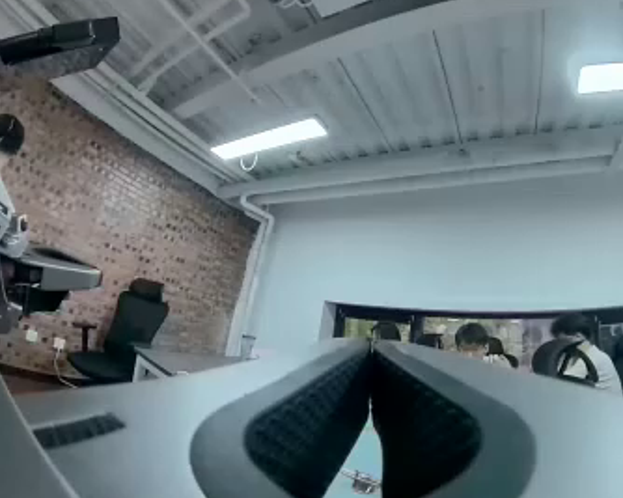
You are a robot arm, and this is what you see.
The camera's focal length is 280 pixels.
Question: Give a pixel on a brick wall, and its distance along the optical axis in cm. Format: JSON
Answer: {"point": [133, 213], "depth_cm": 236}

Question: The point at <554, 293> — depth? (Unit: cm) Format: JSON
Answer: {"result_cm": 161}

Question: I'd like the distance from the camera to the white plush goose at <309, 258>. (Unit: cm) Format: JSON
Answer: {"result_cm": null}

